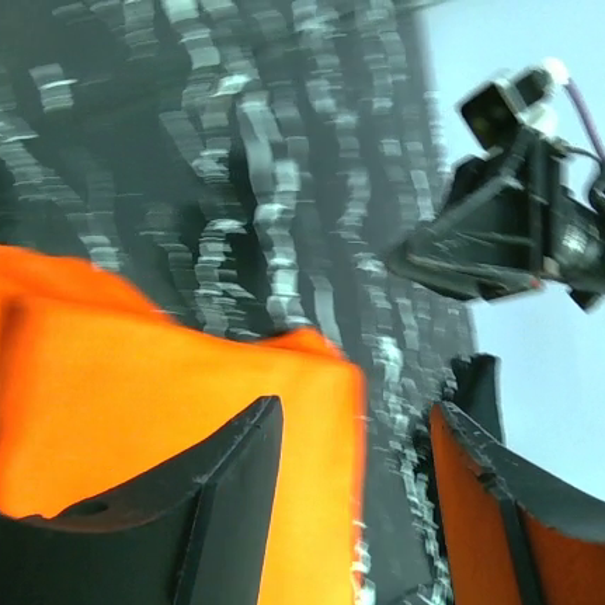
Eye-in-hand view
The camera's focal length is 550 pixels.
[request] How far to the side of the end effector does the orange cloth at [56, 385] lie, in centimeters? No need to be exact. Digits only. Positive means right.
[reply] -10
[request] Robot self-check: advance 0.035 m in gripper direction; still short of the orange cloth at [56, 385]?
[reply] No
